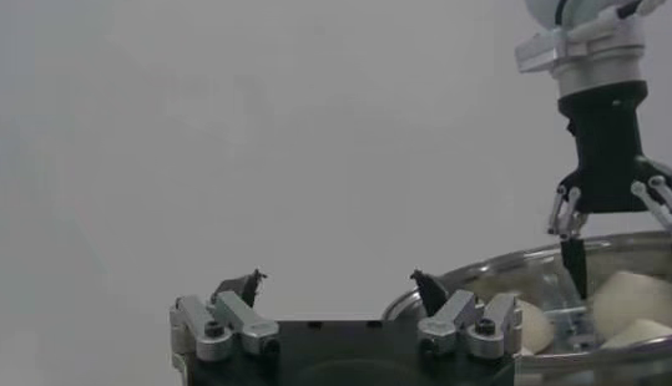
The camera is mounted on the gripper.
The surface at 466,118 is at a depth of 27.8 in.
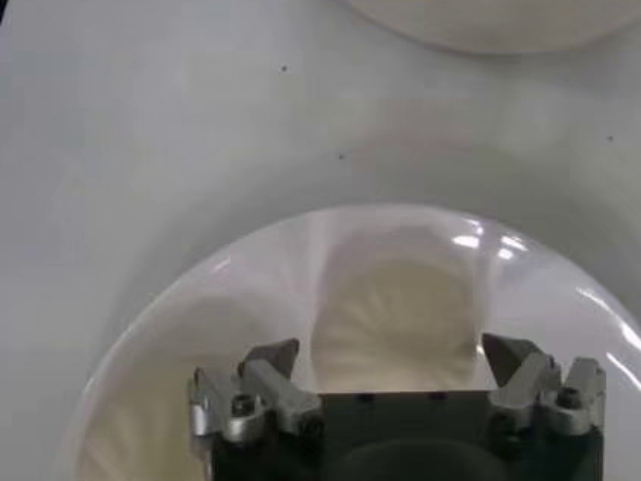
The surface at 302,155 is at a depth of 11.0 in.
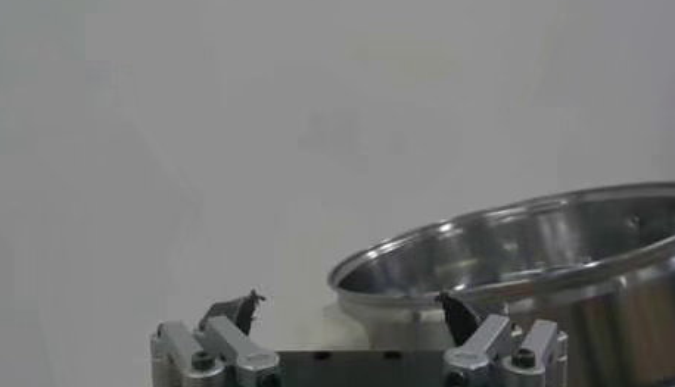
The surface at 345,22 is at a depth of 28.1 in.
